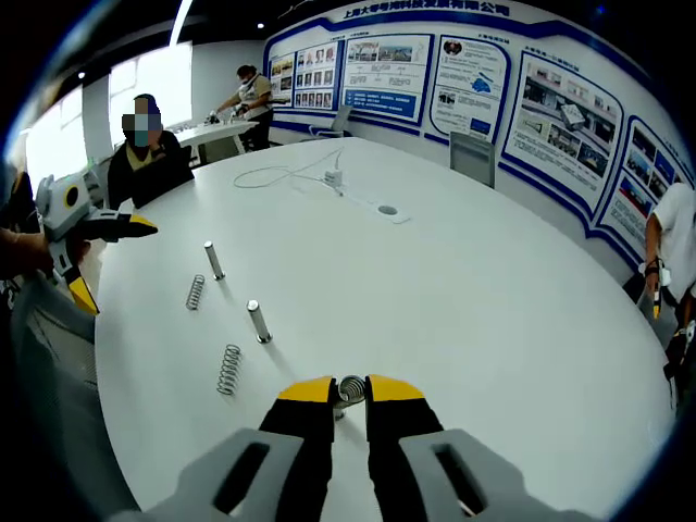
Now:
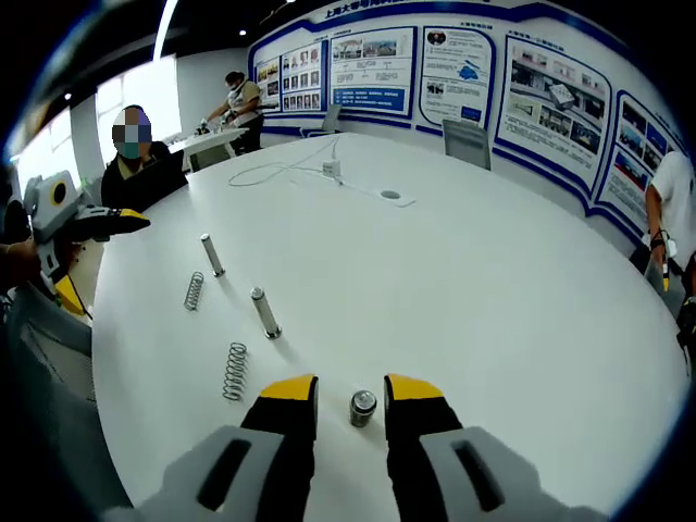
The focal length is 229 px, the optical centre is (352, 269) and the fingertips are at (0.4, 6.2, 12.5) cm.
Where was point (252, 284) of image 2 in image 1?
[249, 292]
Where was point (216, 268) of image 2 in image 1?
[217, 272]
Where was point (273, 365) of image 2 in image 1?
[264, 367]
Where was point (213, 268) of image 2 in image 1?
[214, 271]
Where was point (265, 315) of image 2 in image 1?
[258, 323]
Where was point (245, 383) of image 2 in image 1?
[237, 381]
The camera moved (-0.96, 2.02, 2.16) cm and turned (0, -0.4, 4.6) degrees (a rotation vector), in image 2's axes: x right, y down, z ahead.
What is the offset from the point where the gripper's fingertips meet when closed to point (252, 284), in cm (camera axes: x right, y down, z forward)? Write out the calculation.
Same point in image 1: (249, 292)
Lens distortion: too large to triangulate
Depth ≈ 25.1 cm
Right of the camera ≈ -11.7 cm
Down from the camera ≈ 1.7 cm
From the fingertips = (right, down, depth) - fingertips = (-11.7, 1.7, 25.1) - (0.4, 6.2, 12.5) = (-12.1, -4.5, 12.6) cm
Is that point where the fingertips would close? no
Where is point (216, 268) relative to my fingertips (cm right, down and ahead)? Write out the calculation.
Same point in image 1: (217, 272)
Lens distortion: too large to triangulate
Depth ≈ 25.2 cm
Right of the camera ≈ -17.0 cm
Down from the camera ≈ -0.2 cm
From the fingertips = (right, down, depth) - fingertips = (-17.0, -0.2, 25.2) - (0.4, 6.2, 12.5) = (-17.4, -6.4, 12.7) cm
Is that point where the fingertips would close? no
